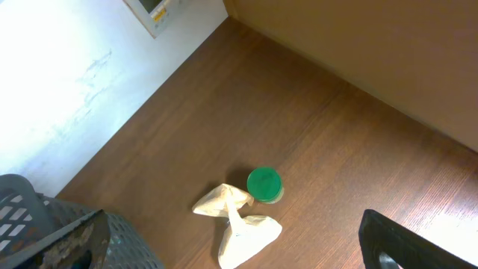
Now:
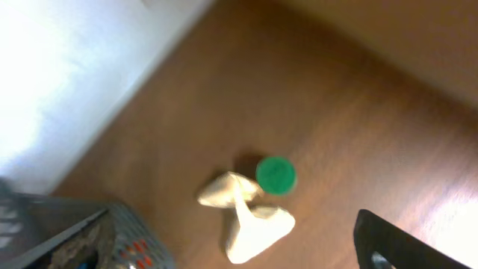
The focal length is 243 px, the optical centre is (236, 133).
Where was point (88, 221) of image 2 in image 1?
on the gripper
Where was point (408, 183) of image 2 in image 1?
[381, 192]
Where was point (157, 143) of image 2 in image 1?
[155, 158]
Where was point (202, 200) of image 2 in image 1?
[196, 209]
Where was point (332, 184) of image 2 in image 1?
[315, 194]
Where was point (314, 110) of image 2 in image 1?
[299, 129]
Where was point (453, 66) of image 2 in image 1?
[409, 92]
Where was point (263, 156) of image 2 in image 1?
[252, 169]
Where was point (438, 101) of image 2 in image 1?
[402, 122]
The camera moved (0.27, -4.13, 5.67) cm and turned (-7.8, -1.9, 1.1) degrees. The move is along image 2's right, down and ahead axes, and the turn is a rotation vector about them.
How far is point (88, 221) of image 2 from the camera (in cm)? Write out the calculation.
Same point in image 1: it moves with the camera, so can't triangulate
Estimated depth ≈ 8.1 cm
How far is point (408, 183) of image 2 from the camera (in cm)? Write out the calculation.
Same point in image 1: (381, 192)
Lens distortion: small
With the camera's turn undone = (381, 192) rotated by (7.8, 1.9, -1.1) degrees = (389, 156)
Shift in y = 156 - 183 = -27 px
Pixels from centre = 156 - 133 = 23 px
Depth = (focal length * move down - pixels from centre * move ahead) / shift = (243 * (-4.13) - 23 * 5.67) / (-27) = (-1003.59 - 130.41) / (-27) = -1134 / (-27) = 42.0 cm
